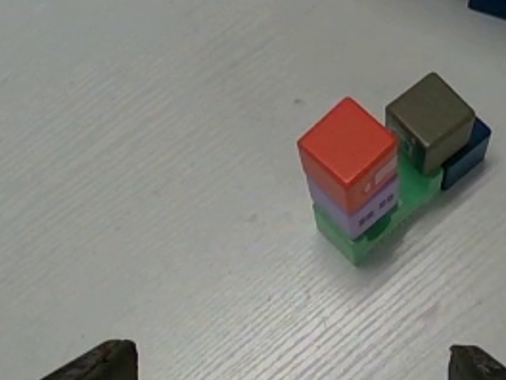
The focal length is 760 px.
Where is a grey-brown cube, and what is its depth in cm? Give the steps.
Pixel: (430, 119)
Opposite edges: (404, 94), (455, 151)
Apparent size = √((455 - 404)² + (151 - 94)²) = 76 px
Actual size ≈ 3.5 cm
Depth = focal length × actual size / apparent size = 760 × 3.5 / 76 = 35.0 cm
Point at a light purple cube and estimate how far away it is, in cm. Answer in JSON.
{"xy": [382, 202], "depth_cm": 33.2}
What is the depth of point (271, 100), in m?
0.409
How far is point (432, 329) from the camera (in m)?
0.365
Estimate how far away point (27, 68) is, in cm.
42.8
